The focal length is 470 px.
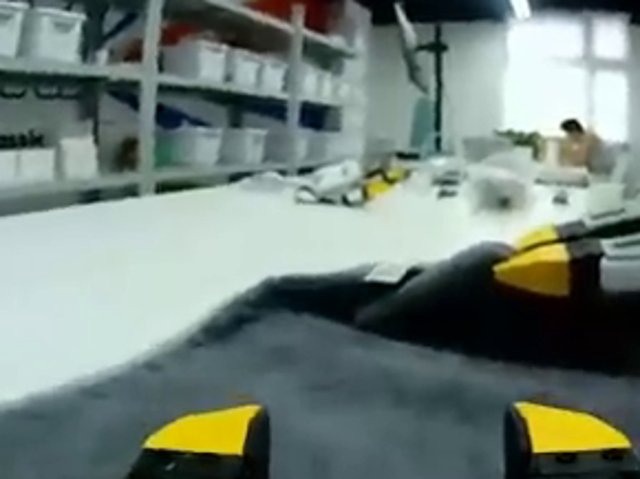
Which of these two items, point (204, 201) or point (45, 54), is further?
point (45, 54)

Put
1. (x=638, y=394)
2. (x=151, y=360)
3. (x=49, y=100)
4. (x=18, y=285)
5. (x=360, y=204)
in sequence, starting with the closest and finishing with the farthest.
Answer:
(x=638, y=394) → (x=151, y=360) → (x=18, y=285) → (x=360, y=204) → (x=49, y=100)

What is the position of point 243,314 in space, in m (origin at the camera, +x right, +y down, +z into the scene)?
(-0.056, 0.055, 0.340)

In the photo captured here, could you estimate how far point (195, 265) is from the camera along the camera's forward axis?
55.2 cm

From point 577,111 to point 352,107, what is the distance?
2.888 meters

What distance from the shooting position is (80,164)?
235.1cm

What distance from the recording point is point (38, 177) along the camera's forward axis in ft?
6.959

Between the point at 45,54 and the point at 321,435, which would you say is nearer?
the point at 321,435

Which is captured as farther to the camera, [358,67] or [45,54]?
[358,67]

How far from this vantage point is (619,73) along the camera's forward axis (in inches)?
187.28

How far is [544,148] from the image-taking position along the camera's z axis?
12.112 ft

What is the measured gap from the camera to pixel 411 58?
6.211ft

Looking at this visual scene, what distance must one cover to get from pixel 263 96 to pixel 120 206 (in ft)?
8.836

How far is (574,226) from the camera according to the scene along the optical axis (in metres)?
0.271

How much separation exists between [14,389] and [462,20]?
6.420m

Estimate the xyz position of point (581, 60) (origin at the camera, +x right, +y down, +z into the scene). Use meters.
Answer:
(3.273, -2.250, 4.974)

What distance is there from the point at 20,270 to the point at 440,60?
2038mm

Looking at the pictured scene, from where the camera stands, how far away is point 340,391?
264mm

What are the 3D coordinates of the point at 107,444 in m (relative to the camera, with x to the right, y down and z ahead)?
(-0.107, 0.102, 0.200)

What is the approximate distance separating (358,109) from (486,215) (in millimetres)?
4252

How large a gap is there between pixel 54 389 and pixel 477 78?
624.2 centimetres

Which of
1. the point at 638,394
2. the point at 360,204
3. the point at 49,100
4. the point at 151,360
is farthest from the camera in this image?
the point at 49,100

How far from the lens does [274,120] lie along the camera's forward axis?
13.874ft
